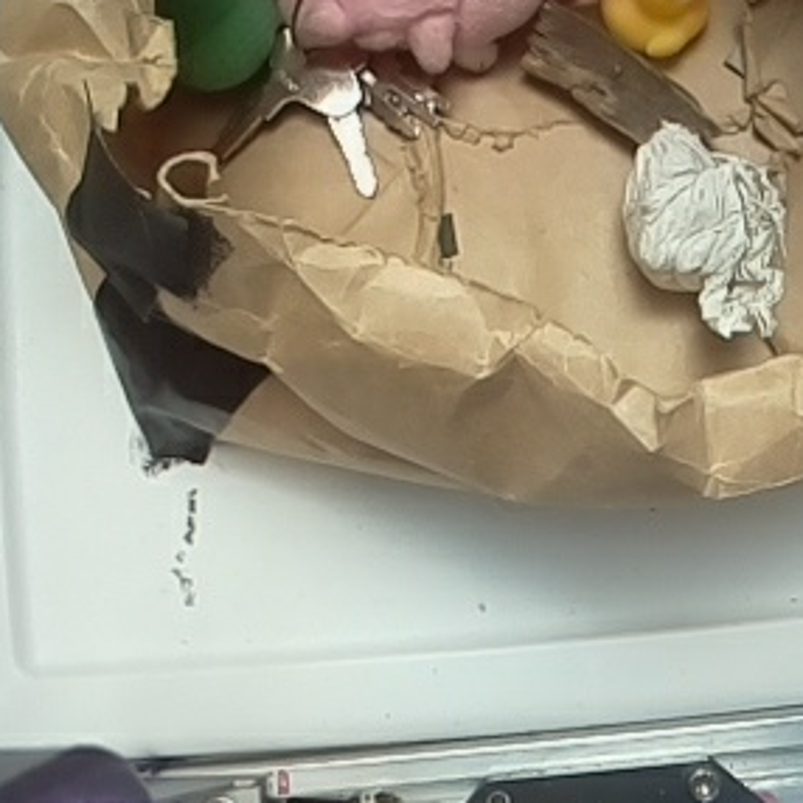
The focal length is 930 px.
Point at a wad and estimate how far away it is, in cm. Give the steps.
Position in the image: (706, 223)
Endpoints: (704, 147), (704, 324)
Size in the image = 324 - 147 = 177 px
Real size ≈ 5.2 cm
Depth = focal length * real size / size in the image = 930 * 5.2 / 177 = 27.3 cm
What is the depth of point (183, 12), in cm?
26.7
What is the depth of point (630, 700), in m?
0.274
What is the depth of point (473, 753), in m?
0.276
